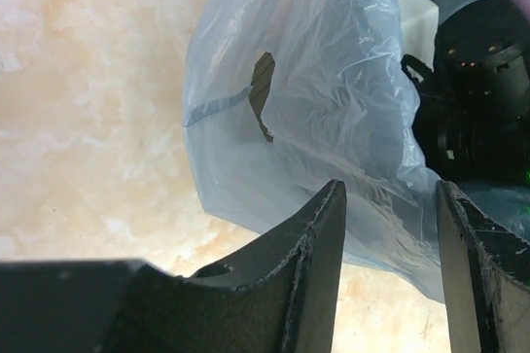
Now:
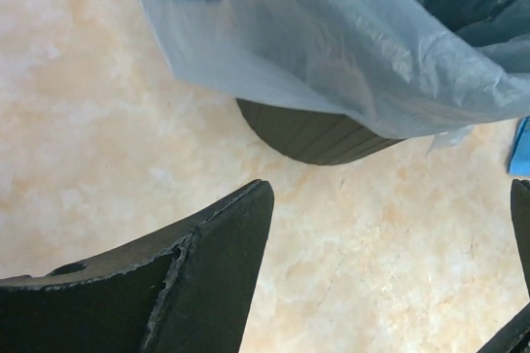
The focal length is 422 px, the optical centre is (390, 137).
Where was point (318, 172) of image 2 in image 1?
hidden
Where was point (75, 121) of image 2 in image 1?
[25, 151]
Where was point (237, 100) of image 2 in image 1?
hidden
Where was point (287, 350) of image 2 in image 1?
out of view
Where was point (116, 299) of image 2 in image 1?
on the gripper
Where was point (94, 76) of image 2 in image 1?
[59, 99]
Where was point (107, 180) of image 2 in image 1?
[52, 227]
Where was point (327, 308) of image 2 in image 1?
out of view
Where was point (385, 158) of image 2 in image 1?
hidden
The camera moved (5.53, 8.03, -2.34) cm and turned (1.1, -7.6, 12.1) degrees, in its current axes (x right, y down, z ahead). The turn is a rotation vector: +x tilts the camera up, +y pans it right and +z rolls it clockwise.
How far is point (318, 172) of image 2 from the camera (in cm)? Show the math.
In image 1: hidden, so can't triangulate
Estimated depth ≈ 43.1 cm
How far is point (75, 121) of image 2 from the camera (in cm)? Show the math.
In image 1: (25, 151)
Lens distortion: too large to triangulate
Estimated depth ≈ 35.0 cm
